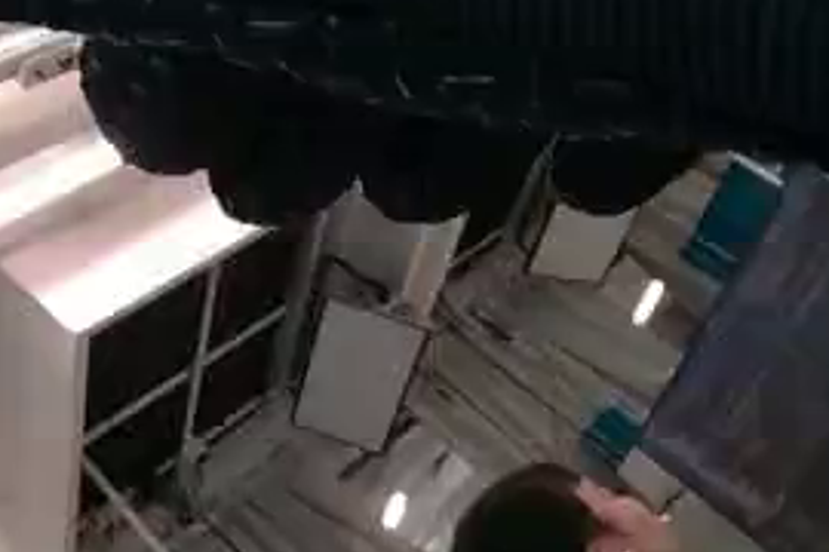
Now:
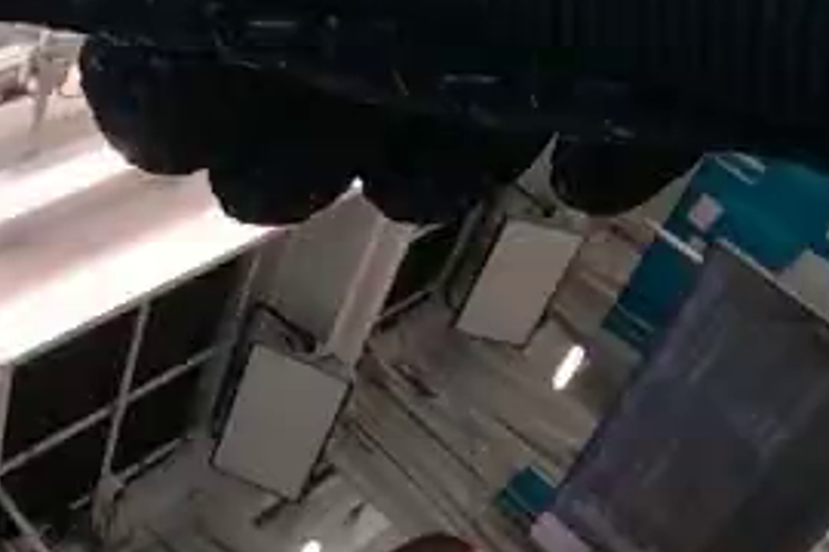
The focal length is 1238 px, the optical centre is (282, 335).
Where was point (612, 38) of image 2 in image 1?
on the gripper
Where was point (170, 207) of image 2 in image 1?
hidden
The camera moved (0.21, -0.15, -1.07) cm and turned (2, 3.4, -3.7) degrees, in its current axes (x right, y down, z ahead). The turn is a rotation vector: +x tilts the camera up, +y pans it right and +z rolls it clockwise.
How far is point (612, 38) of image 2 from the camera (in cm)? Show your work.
In image 1: it moves with the camera, so can't triangulate
Depth ≈ 6.5 cm
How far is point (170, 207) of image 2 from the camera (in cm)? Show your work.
In image 1: hidden, so can't triangulate
Depth ≈ 268.4 cm
